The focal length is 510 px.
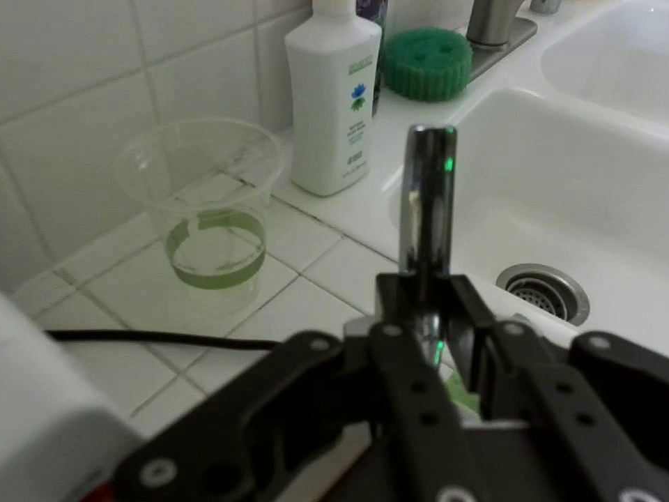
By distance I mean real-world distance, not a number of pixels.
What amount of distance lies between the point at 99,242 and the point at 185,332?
11.8 centimetres

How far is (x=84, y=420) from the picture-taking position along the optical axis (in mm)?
87

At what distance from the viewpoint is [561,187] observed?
0.694 meters

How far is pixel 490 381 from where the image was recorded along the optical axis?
130mm

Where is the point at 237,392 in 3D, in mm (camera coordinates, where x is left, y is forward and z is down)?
(20, 103, 29)

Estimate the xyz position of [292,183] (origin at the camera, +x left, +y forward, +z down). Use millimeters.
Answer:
(38, 465, -62)

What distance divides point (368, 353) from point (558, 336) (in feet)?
0.877

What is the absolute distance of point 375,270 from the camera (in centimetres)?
39.1

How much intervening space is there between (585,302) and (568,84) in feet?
1.342

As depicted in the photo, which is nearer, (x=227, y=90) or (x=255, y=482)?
(x=255, y=482)

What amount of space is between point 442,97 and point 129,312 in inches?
16.07

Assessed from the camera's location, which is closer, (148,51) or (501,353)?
(501,353)

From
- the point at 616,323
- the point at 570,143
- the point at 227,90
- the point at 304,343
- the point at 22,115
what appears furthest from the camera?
the point at 570,143

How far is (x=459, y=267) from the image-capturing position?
68.2 centimetres

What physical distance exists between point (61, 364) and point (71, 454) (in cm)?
1.6

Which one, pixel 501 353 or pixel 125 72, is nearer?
pixel 501 353

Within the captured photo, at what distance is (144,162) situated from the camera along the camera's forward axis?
0.306m

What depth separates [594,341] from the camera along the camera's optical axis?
121 mm

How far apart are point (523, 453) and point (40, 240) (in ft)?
1.195

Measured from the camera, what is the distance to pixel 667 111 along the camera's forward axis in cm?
91.9

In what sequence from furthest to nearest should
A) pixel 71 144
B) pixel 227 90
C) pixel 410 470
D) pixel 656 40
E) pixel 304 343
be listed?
pixel 656 40, pixel 227 90, pixel 71 144, pixel 304 343, pixel 410 470

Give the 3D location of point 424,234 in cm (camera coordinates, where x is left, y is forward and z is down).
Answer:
(-2.9, 16.4, -0.5)

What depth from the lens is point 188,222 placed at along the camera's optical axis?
0.943ft
